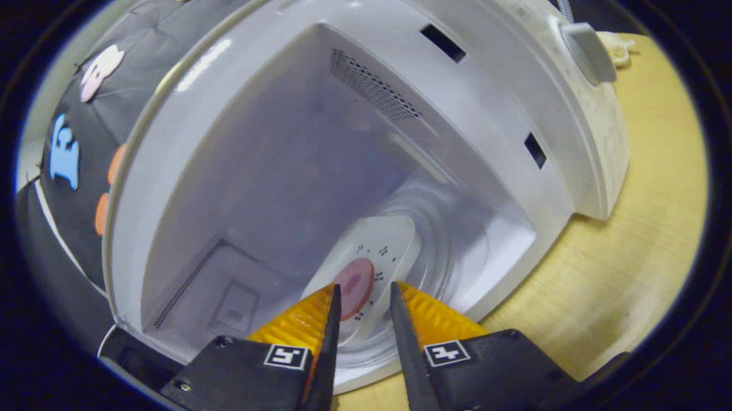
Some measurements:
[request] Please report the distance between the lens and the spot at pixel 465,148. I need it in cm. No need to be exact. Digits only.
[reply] 10
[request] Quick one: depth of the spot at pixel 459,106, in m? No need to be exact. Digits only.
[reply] 0.08
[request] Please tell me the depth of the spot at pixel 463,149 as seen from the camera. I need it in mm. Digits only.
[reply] 102
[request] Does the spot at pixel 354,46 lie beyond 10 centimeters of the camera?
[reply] no
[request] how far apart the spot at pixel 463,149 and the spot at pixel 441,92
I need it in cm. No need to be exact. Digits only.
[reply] 3
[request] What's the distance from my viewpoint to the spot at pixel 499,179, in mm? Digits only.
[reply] 101
